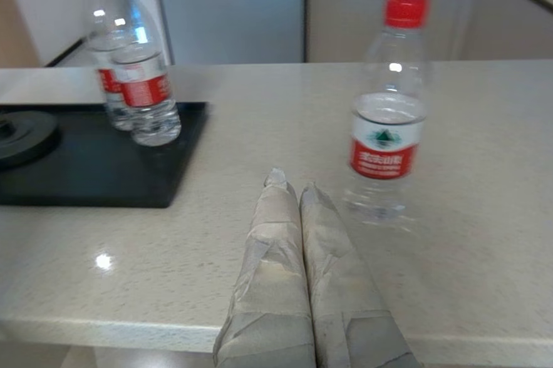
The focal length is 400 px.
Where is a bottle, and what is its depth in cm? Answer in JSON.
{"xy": [387, 104], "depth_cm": 33.0}
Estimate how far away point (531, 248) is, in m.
0.386
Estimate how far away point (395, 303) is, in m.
0.348
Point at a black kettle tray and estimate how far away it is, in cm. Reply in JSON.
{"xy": [101, 171], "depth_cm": 50.8}
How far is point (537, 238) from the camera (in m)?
0.395
